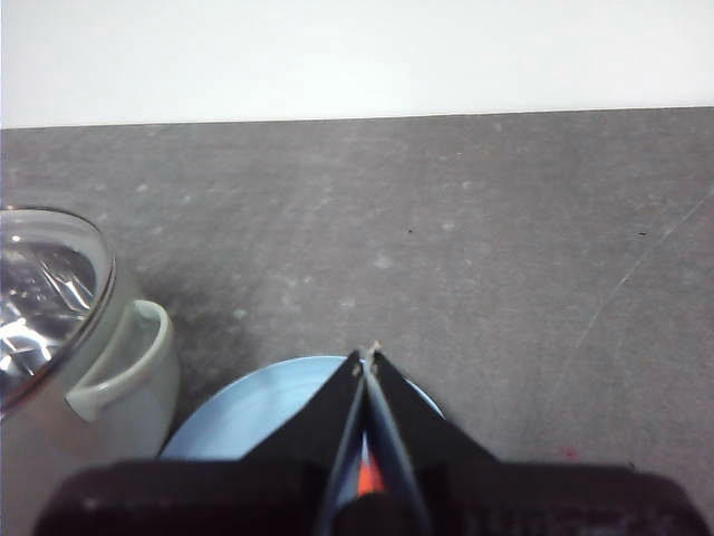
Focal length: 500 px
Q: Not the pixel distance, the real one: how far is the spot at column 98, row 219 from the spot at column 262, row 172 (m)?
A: 0.207
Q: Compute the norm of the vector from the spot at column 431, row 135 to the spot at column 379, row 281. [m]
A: 0.301
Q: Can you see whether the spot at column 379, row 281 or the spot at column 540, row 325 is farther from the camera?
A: spot at column 379, row 281
